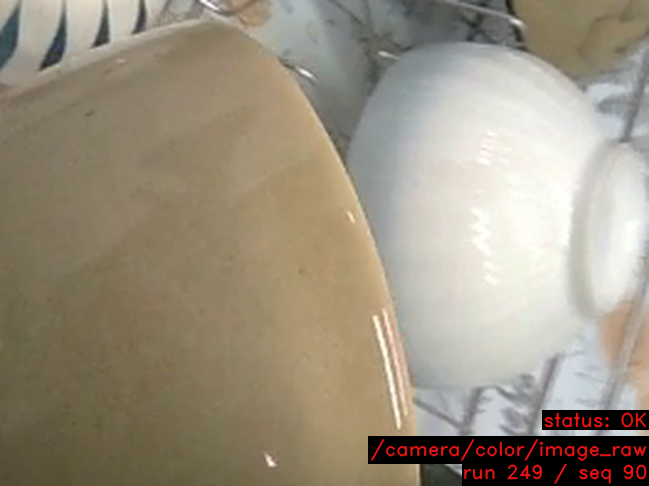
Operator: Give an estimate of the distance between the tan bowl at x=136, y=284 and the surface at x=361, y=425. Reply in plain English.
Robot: The tan bowl at x=136, y=284 and the surface at x=361, y=425 are 3.3 cm apart.
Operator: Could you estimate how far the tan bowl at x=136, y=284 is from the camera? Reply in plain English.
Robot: Looking through the camera, the tan bowl at x=136, y=284 is about 11.9 cm away.
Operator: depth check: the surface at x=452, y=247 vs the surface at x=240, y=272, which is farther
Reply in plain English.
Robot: Measured from the camera, the farther of the surface at x=452, y=247 and the surface at x=240, y=272 is the surface at x=452, y=247.
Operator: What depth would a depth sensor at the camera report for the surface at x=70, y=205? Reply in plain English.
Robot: The surface at x=70, y=205 has a depth from the camera of 12.3 cm.
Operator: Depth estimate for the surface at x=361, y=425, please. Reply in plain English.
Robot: The distance from the camera to the surface at x=361, y=425 comes out to 11.9 cm.
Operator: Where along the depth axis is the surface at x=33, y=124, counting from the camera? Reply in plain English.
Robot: The distance from the camera to the surface at x=33, y=124 comes out to 13.1 cm.
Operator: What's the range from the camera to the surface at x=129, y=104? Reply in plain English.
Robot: The image puts the surface at x=129, y=104 at a depth of 13.3 cm.
